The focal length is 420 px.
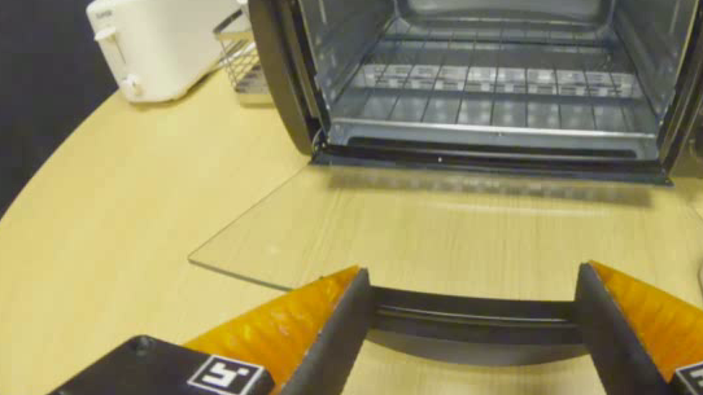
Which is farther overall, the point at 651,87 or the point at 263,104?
the point at 263,104

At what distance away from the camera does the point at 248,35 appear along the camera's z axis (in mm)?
390

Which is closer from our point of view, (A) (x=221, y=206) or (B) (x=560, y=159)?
(B) (x=560, y=159)

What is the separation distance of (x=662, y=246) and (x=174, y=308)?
1.156 ft

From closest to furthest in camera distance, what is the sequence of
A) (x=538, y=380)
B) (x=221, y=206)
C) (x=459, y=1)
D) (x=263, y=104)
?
(x=538, y=380) < (x=221, y=206) < (x=459, y=1) < (x=263, y=104)

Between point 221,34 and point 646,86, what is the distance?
0.40 m

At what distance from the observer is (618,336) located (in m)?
0.09

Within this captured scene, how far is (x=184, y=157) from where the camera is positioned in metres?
0.41

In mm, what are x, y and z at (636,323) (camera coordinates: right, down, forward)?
(74, 45, 94)

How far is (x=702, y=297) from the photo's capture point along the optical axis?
0.20 meters

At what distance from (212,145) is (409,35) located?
0.778 ft

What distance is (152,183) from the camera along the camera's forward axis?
39.7 cm

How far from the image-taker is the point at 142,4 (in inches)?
15.48

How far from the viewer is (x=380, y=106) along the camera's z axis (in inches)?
12.74

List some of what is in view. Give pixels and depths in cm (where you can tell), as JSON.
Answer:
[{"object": "white toaster", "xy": [164, 23], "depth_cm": 42.9}, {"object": "small wire basket", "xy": [241, 53]}]

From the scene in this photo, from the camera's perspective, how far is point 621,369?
0.284ft

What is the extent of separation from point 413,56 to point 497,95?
94 millimetres

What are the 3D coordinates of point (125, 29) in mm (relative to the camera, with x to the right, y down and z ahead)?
(-282, -196, 408)
